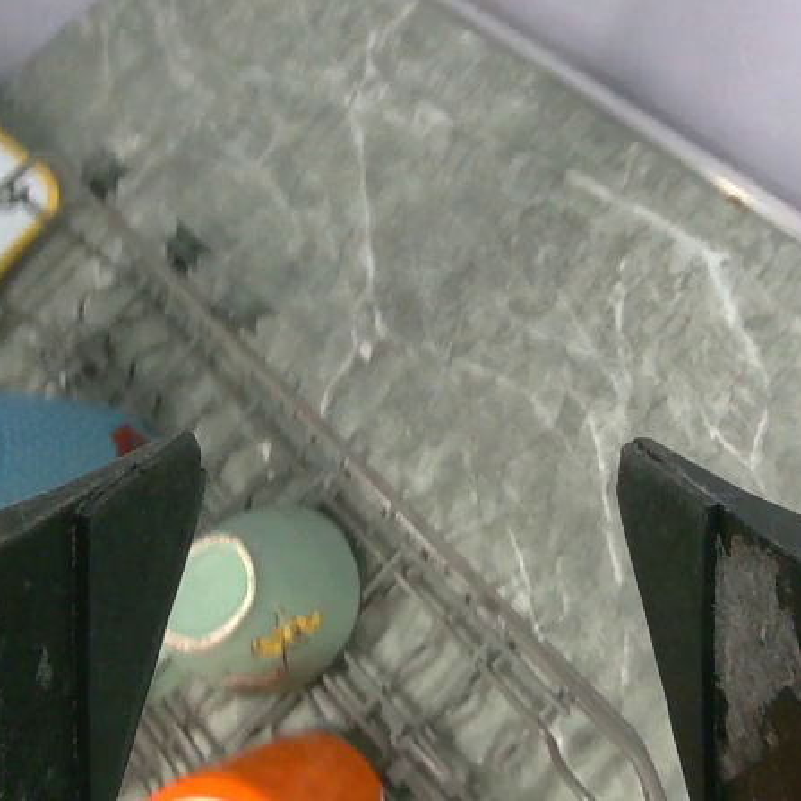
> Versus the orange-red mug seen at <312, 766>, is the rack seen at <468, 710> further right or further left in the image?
Right
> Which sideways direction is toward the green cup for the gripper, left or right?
Left
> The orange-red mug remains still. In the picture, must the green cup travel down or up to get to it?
Down
